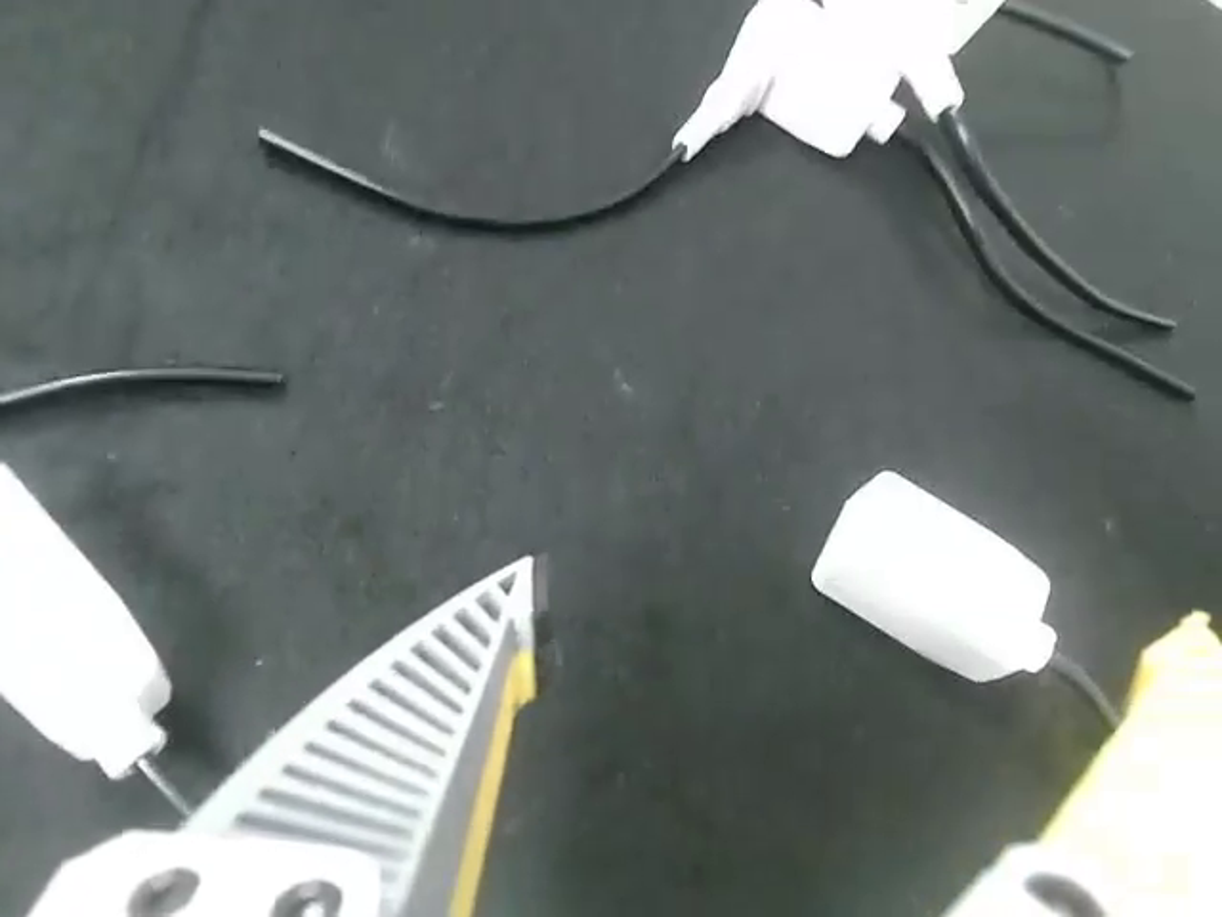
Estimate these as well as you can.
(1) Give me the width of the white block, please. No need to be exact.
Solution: 3cm.
